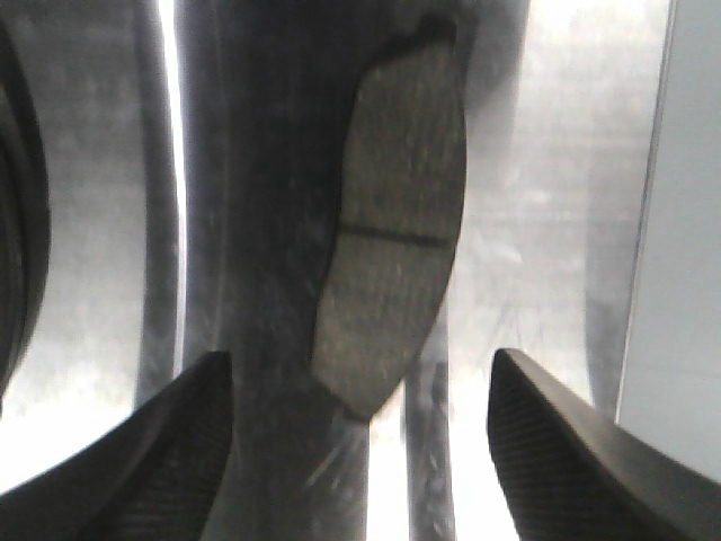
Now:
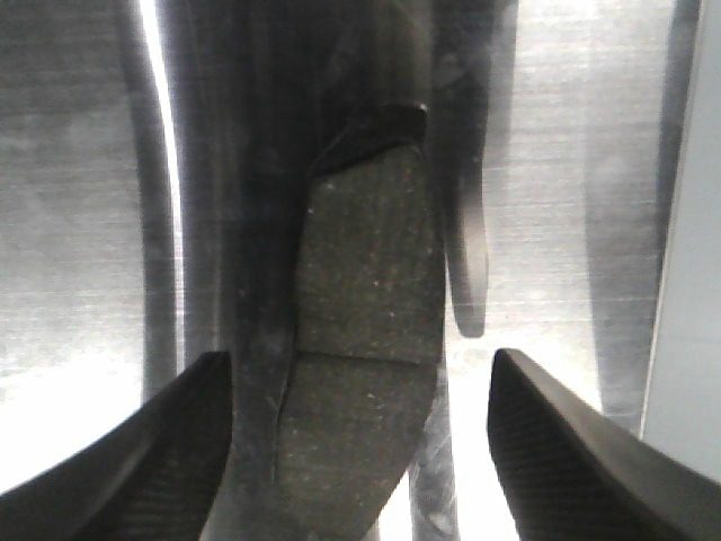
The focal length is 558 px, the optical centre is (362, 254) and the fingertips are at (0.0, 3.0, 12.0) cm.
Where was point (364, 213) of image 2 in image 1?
[404, 101]
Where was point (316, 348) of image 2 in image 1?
[355, 223]
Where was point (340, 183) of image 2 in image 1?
[386, 72]
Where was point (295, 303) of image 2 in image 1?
[341, 182]
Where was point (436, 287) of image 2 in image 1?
[459, 171]
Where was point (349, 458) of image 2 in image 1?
[377, 327]
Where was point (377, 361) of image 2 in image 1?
[406, 238]
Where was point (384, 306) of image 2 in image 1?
[415, 187]
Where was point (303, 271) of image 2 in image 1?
[350, 151]
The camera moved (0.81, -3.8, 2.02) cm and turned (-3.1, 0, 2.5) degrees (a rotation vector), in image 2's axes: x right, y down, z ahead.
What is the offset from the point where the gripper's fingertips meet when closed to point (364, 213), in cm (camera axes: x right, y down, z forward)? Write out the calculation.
Match in image 1: (404, 101)
Lens distortion: small
With the camera's turn undone = (404, 101) rotated by (3.1, 0, -2.5) degrees = (397, 66)
Shift in y = 66 - 213 = -147 px
Pixels from centre = 66 - 254 = -188 px
Depth = (focal length · move down - pixels from centre · move ahead) / shift = (558 · (-3.8) - (-188) · 2.02) / (-147) = (-2120.4 - (-379.76)) / (-147) = -1740.64 / (-147) = 11.8 cm
Right of the camera = (x - centre x) · depth / focal length = (364 - 362) · 11.8 / 558 = 0.0 cm
Down from the camera = (y - centre y) · depth / focal length = (213 - 254) · 11.8 / 558 = -0.9 cm
Offset = (right, down, depth) - fingertips = (0.0, -0.9, 11.8) - (0.0, 3.0, 12.0) = (0.0, -3.9, -0.2) cm
Is that point where the fingertips would close? no
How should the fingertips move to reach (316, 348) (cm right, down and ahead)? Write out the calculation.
Match in image 1: (355, 223)
Lens distortion: small
With the camera's turn undone = (355, 223) rotated by (3.1, 0, -2.5) degrees = (353, 193)
Shift in y = 193 - 348 = -155 px
Pixels from centre = 193 - 254 = -61 px
Depth = (focal length · move down - pixels from centre · move ahead) / shift = (558 · (-3.8) - (-61) · 2.02) / (-155) = (-2120.4 - (-123.22)) / (-155) = -1997.18 / (-155) = 12.9 cm
Right of the camera = (x - centre x) · depth / focal length = (316 - 362) · 12.9 / 558 = -1.1 cm
Down from the camera = (y - centre y) · depth / focal length = (348 - 254) · 12.9 / 558 = 2.2 cm
Offset = (right, down, depth) - fingertips = (-1.1, 2.2, 12.9) - (0.0, 3.0, 12.0) = (-1.1, -0.8, 0.9) cm
Is that point where the fingertips would close? maybe
